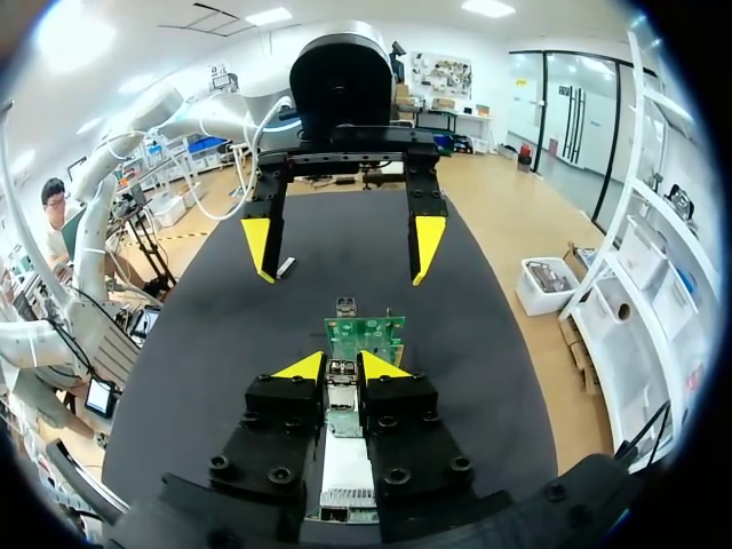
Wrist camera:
Estimate depth: pixel [157, 240]. Reply in plain English. The depth is 2.20 m.
Give the depth of pixel [448, 135] relative to the camera. Reply in plain English. Estimated at 3.25 m.
From this vantage point, how far off is pixel [205, 195]? Reply in plain English. Estimated at 2.99 m.
Measured from the camera, is pixel [511, 118] farther than pixel [384, 146]? yes
Along the viewing direction, how far away is pixel [211, 105]? Reply in plain English. It's 0.33 m away.
What is the distance between pixel [157, 240] and pixel [205, 195], measured point to point? Reply in plain English. Around 1.11 m.
Does pixel [241, 351] lie beyond 0.2 m of the camera? yes
Any idea how far pixel [211, 105] is from pixel [511, 118]? Reply in plain English. Somewhere around 5.03 m.
